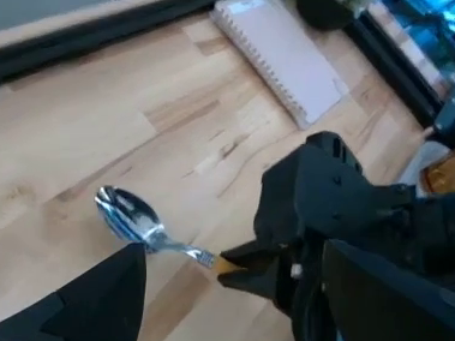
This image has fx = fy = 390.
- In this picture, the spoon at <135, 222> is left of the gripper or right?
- left
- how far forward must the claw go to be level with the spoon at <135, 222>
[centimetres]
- 16.7 centimetres
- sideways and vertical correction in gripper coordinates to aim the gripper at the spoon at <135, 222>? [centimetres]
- 5.8 centimetres to the left and 6.5 centimetres down
